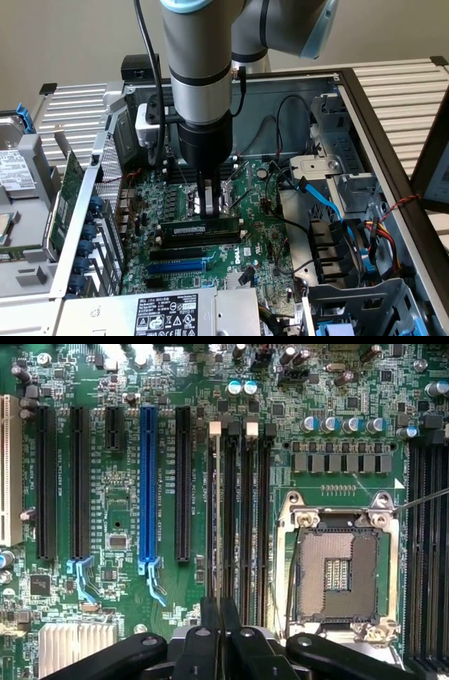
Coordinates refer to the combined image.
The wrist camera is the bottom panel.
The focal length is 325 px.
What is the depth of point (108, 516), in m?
0.198
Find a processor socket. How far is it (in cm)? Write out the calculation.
Pixel: (337, 570)
Edge pixels: (275, 568), (398, 569)
Apparent size = √((398 − 275)² + (569 − 568)²) = 123 px
Real size ≈ 7.9 cm
Distance from the camera = focal length × real size / apparent size = 325 × 7.9 / 123 = 20.9 cm
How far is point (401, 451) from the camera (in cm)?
19.9
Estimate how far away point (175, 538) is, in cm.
19.3
